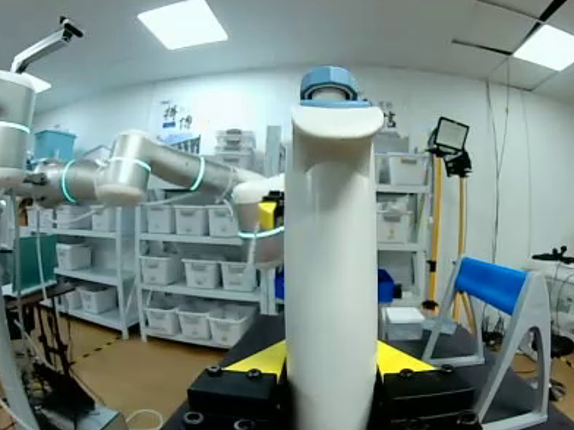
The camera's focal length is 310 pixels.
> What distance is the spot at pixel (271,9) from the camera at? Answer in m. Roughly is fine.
1.9 m
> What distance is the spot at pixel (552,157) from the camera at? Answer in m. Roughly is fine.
2.3 m
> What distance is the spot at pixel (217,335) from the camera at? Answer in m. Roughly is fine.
2.3 m
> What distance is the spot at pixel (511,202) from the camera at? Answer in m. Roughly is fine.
2.4 m
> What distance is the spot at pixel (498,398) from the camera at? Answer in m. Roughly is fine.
0.4 m
